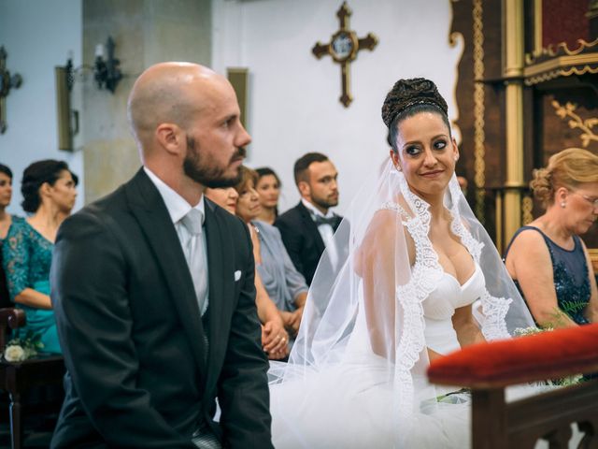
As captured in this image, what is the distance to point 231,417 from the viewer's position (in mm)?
2246

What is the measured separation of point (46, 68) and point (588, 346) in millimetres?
8857

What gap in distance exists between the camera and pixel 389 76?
7930 millimetres

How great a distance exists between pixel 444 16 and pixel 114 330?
6215mm

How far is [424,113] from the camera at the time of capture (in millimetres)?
3240

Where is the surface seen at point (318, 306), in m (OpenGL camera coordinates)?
(0.08, -0.35, -3.54)

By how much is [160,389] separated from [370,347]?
1.34 m

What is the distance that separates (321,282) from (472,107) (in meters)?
4.20

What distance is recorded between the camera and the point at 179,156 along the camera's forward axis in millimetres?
2158

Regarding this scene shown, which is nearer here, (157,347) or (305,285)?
(157,347)

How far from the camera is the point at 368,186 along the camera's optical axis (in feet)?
11.5

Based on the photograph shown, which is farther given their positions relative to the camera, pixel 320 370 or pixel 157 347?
pixel 320 370

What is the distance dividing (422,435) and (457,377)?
4.85ft

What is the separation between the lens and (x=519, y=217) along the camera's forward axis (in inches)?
274

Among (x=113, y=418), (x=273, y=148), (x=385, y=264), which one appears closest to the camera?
(x=113, y=418)

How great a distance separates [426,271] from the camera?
3.18 metres

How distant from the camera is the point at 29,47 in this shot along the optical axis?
9.73 m

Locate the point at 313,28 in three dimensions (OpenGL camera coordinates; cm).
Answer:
(15, 198, -841)

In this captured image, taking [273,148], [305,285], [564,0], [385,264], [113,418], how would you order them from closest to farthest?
[113,418] < [385,264] < [305,285] < [564,0] < [273,148]

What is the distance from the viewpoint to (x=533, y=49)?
689cm

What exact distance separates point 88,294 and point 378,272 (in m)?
1.41

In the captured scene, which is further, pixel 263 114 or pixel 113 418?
pixel 263 114

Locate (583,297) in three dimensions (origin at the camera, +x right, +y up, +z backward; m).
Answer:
(1.50, -0.39, -4.37)
